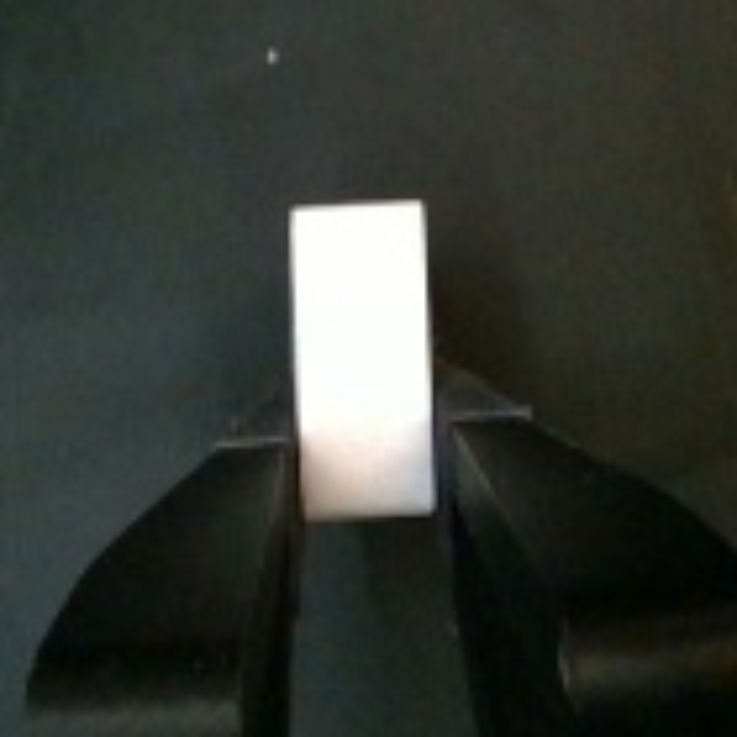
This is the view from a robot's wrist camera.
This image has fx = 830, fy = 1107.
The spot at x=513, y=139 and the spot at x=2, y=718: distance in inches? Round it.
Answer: 6
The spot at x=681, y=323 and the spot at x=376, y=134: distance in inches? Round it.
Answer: 3
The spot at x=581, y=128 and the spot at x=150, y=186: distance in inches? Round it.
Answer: 4
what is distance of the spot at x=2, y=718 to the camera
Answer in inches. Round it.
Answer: 7
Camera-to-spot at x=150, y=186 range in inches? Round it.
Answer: 7
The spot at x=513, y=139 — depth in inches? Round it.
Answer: 7
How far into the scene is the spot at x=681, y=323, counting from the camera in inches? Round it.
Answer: 7
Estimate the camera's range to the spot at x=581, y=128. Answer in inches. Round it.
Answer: 7
